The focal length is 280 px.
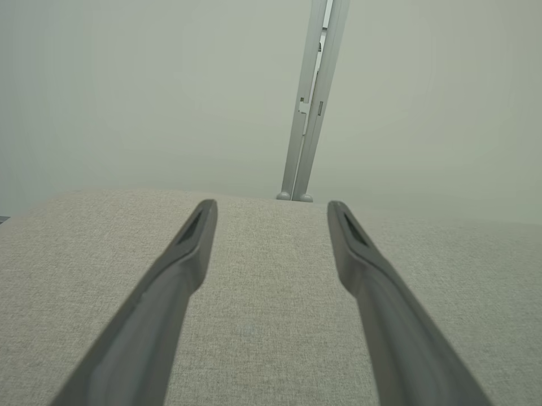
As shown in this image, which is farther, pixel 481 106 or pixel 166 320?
pixel 481 106

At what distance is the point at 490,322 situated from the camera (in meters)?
0.28

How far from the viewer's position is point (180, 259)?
76 mm

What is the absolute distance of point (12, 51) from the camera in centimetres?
58.4

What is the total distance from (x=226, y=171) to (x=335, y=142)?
0.997ft

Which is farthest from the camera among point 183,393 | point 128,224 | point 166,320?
point 128,224

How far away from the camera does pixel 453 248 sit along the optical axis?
0.40m

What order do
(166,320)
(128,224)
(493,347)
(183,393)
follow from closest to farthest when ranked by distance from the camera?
1. (166,320)
2. (183,393)
3. (493,347)
4. (128,224)

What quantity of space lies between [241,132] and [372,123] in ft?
1.12

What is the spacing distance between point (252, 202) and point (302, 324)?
241 millimetres

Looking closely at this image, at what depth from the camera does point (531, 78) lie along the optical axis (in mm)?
674

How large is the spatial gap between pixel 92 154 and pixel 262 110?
18.56 inches

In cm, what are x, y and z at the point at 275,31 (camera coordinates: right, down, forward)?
(1.1, -39.0, 60.2)

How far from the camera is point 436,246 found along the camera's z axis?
398 mm

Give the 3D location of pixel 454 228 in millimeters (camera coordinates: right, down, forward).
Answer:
(314, 43, 474)

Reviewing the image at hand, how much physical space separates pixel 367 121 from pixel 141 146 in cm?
59.6

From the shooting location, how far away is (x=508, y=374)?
236 millimetres

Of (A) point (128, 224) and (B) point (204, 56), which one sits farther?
(B) point (204, 56)

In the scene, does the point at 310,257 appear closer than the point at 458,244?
Yes

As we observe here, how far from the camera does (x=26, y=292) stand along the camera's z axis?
24.3 cm

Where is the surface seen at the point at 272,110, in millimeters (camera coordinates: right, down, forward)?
(4, -237, 686)

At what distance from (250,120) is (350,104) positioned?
0.837ft

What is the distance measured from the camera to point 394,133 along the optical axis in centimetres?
72.6
